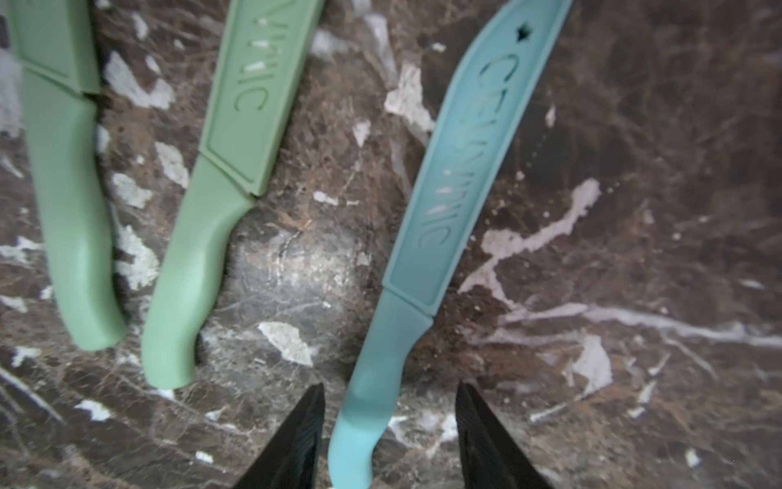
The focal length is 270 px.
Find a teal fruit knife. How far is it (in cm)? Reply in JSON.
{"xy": [503, 62], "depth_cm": 6.5}
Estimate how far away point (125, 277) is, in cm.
10.4
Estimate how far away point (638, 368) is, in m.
0.092
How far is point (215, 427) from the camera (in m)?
0.125
